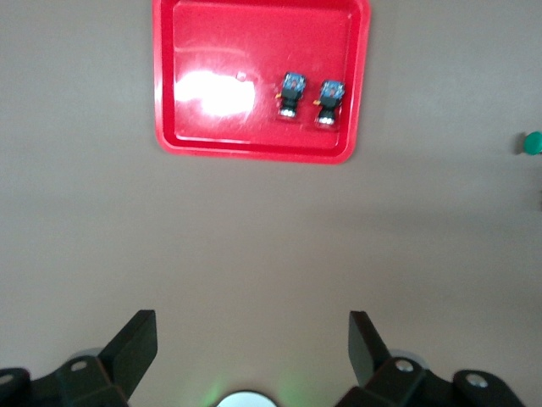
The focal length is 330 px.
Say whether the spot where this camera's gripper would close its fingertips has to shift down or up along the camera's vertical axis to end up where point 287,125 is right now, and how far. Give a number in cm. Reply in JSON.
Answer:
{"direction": "up", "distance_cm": 20.3}

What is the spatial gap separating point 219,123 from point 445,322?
0.58m

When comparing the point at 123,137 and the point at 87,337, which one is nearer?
the point at 123,137

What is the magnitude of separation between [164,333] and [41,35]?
0.59m

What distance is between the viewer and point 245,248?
2.061 feet

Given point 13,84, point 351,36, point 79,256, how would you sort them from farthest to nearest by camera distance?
1. point 79,256
2. point 13,84
3. point 351,36

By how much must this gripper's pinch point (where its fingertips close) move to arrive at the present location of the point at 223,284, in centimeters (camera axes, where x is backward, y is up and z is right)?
(-48.5, -9.1, -8.8)

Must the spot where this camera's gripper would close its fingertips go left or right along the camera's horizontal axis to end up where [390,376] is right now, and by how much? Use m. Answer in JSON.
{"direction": "right", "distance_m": 0.046}

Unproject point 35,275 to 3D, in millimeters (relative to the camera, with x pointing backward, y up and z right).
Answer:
(-660, -138, -482)

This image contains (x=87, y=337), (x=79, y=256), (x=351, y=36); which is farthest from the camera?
(x=87, y=337)

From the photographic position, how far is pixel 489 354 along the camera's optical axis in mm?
667

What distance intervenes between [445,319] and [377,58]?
1.675ft

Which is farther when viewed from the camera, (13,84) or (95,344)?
(95,344)

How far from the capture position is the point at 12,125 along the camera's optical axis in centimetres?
58.4

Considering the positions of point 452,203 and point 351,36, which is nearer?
point 351,36

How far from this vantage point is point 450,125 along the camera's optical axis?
0.56 metres

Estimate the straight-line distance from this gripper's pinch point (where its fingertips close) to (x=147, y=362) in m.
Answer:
0.05

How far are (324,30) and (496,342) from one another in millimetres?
684

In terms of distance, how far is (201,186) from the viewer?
60.0 centimetres

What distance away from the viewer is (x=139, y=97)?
0.56 meters

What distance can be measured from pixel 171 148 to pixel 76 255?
0.30 metres

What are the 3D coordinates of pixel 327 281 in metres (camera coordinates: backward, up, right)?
(-0.640, -0.146, 0.104)

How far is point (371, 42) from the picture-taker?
1.734ft

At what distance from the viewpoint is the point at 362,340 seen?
12.6 cm

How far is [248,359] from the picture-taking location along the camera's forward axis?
693 millimetres

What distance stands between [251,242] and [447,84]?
43.4cm

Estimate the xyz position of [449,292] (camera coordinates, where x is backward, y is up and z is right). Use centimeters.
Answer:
(-63.5, -16.5, 34.2)
